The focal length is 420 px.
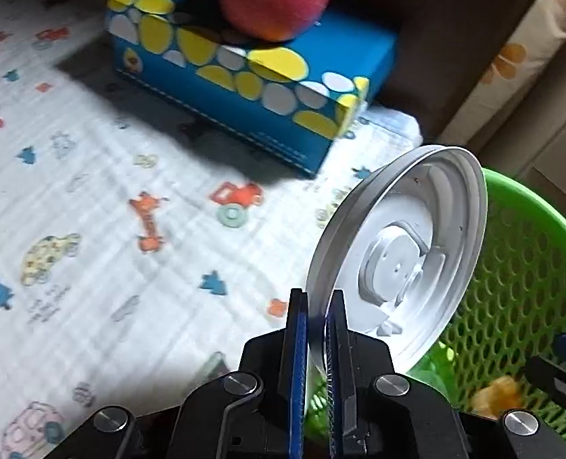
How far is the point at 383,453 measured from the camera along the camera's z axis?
0.221ft

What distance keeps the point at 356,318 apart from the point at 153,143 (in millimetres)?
240

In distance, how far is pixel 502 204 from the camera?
13.54 inches

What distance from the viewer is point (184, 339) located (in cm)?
24.2

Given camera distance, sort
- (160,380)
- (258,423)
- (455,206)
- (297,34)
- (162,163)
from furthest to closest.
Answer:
(162,163), (297,34), (160,380), (455,206), (258,423)

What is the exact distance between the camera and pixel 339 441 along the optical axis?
0.071m

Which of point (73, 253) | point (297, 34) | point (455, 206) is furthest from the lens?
point (297, 34)

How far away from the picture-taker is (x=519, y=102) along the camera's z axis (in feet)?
2.493

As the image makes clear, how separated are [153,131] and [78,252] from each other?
0.124 metres

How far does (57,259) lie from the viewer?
0.247 m

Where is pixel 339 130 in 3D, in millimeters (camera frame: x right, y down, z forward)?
(39, -69, 283)

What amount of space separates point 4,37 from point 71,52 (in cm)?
9.6

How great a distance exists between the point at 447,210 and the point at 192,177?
20.8 cm

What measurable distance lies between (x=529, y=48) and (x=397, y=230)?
61.4 cm

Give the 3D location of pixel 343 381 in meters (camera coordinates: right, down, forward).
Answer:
(0.012, 0.032, 0.083)

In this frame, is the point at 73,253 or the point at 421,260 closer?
the point at 421,260

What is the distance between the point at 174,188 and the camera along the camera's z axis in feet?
0.990

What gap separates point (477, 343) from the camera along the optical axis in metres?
0.431

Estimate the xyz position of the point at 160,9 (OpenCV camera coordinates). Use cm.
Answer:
(-10.0, -17.0, 28.6)

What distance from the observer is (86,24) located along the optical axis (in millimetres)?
384

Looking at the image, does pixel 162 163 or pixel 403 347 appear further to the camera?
pixel 162 163

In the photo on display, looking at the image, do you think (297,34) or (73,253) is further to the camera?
(297,34)

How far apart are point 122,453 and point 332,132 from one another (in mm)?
255
